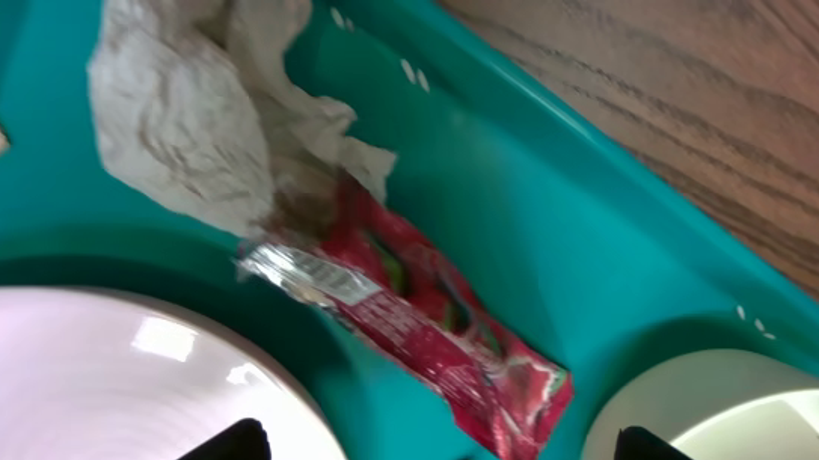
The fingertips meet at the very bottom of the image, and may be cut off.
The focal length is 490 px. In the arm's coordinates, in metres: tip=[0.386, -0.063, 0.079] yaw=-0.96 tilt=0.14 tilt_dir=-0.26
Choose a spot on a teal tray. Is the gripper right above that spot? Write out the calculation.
Teal tray: at (614, 276)
Spot straight below the gripper: (416, 284)
Gap right in the picture ≈ 0.072 m
Gap up in the picture ≈ 0.001 m
Picture right, in the arm's axes = (cos(yaw), sin(yaw)) = (cos(-0.96), sin(-0.96)) = (0.574, -0.819)
Picture up, in the arm's axes = (-sin(yaw), cos(yaw)) = (0.819, 0.574)
Move = gap right × picture right + gap up × picture up = 0.072 × (0.574, -0.819) + 0.001 × (0.819, 0.574) = (0.042, -0.058) m
Goal = tip + move = (0.386, -0.063) + (0.042, -0.058) = (0.428, -0.121) m
Distance to move = √(0.042² + (-0.058)²) = 0.072 m
Lined up (within 0.02 m)? 0.072 ≥ 0.02, so no
